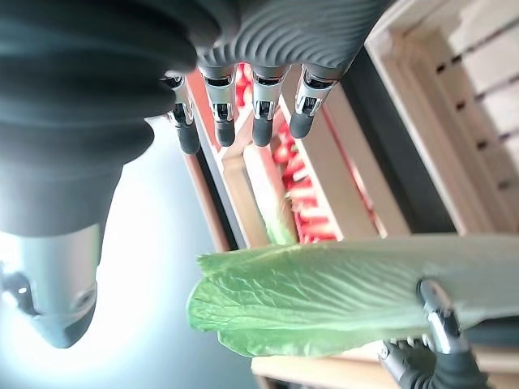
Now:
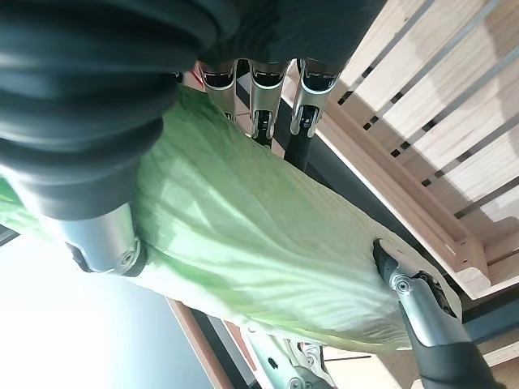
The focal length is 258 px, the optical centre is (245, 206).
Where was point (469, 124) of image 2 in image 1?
out of view
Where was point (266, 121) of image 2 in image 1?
moved
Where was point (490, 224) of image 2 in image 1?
out of view
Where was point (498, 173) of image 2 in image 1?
out of view
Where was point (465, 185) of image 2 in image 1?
out of view
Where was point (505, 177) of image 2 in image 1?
out of view
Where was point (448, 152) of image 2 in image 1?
out of view
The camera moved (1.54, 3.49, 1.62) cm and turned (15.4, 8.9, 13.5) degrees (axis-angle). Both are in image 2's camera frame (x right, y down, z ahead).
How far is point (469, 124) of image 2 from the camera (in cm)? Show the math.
In image 1: out of view, so can't triangulate
Estimated depth ≈ 42.6 cm
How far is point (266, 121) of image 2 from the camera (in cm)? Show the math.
In image 1: it moved, so can't triangulate
Estimated depth ≈ 16.9 cm
